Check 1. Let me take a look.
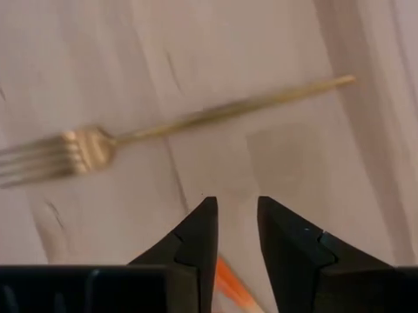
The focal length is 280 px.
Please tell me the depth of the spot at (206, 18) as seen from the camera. approx. 17.3cm
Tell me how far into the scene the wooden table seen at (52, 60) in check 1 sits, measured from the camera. approx. 16.9cm
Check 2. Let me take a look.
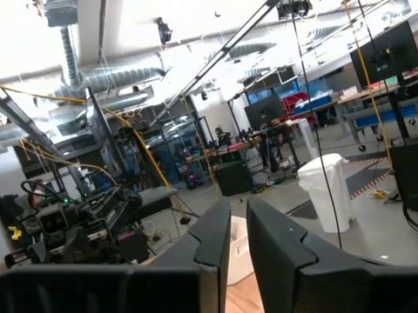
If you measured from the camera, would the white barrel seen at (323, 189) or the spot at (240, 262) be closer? the spot at (240, 262)
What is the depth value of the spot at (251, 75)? approx. 569.7cm
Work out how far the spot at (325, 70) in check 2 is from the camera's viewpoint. approx. 542.3cm
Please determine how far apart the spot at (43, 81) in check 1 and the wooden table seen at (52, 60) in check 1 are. approx. 1.4cm
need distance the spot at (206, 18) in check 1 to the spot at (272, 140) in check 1 approx. 8.6cm
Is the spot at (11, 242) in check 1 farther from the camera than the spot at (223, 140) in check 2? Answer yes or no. no
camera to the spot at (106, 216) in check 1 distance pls approx. 17.6cm
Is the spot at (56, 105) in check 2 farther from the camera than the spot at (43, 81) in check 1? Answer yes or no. yes
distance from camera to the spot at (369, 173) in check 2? approx. 354.6cm
